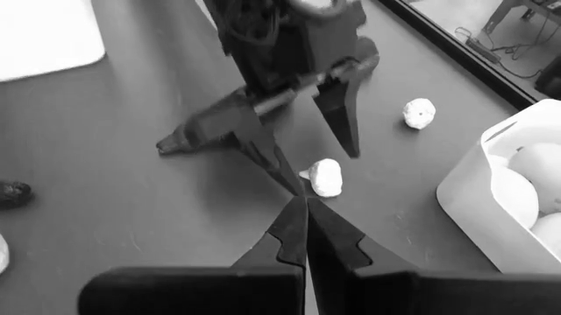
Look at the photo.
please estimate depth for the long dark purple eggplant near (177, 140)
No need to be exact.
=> around 27 cm
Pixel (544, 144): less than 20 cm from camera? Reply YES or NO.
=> NO
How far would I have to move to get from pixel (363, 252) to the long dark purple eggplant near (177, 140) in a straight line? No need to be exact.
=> around 24 cm
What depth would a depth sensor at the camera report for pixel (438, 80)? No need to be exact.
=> around 40 cm
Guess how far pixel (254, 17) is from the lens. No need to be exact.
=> around 20 cm
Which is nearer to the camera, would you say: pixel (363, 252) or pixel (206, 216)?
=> pixel (363, 252)
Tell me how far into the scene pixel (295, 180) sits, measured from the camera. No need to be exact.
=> around 24 cm
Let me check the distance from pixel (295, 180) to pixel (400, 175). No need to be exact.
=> around 13 cm
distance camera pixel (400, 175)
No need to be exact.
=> around 30 cm
